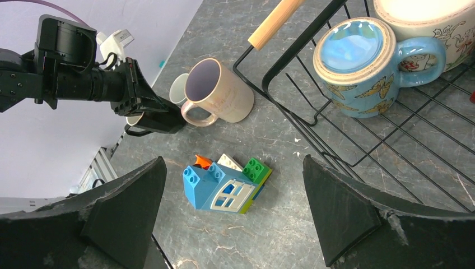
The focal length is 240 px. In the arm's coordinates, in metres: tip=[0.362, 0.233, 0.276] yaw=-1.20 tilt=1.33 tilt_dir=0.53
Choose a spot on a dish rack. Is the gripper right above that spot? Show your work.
Dish rack: pixel (403, 151)
Going straight down, the gripper lands at: (332, 204)
Error right in the image ≈ 0.101 m
Error up in the image ≈ 0.061 m
Image right, in the arm's axes = (cos(yaw), sin(yaw)) = (cos(-1.20), sin(-1.20)) = (0.362, -0.932)
Image up, in the arm's axes = (-sin(yaw), cos(yaw)) = (0.932, 0.362)
Move = error right × image right + error up × image up = 0.101 × (0.362, -0.932) + 0.061 × (0.932, 0.362) = (0.093, -0.072) m
Target = tip + move = (0.362, 0.233) + (0.093, -0.072) = (0.455, 0.161) m
Distance to move = √(0.093² + (-0.072)²) = 0.118 m
Lined up (within 0.02 m)? 0.118 ≥ 0.02, so no
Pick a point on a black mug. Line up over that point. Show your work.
Black mug: pixel (163, 123)
Going straight down, the gripper lands at: (332, 204)
Error right in the image ≈ -0.320 m
Error up in the image ≈ 0.189 m
Image right, in the arm's axes = (cos(yaw), sin(yaw)) = (cos(-1.20), sin(-1.20)) = (0.362, -0.932)
Image up, in the arm's axes = (-sin(yaw), cos(yaw)) = (0.932, 0.362)
Move = error right × image right + error up × image up = -0.320 × (0.362, -0.932) + 0.189 × (0.932, 0.362) = (0.060, 0.367) m
Target = tip + move = (0.362, 0.233) + (0.060, 0.367) = (0.422, 0.600) m
Distance to move = √(0.060² + 0.367²) = 0.372 m
Already lined up (within 0.02 m)? 0.372 ≥ 0.02, so no
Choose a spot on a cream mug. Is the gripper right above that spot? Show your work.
Cream mug: pixel (218, 92)
Going straight down, the gripper lands at: (332, 204)
Error right in the image ≈ -0.136 m
Error up in the image ≈ 0.180 m
Image right, in the arm's axes = (cos(yaw), sin(yaw)) = (cos(-1.20), sin(-1.20)) = (0.362, -0.932)
Image up, in the arm's axes = (-sin(yaw), cos(yaw)) = (0.932, 0.362)
Move = error right × image right + error up × image up = -0.136 × (0.362, -0.932) + 0.180 × (0.932, 0.362) = (0.119, 0.192) m
Target = tip + move = (0.362, 0.233) + (0.119, 0.192) = (0.481, 0.425) m
Distance to move = √(0.119² + 0.192²) = 0.226 m
Lined up (within 0.02 m)? 0.226 ≥ 0.02, so no
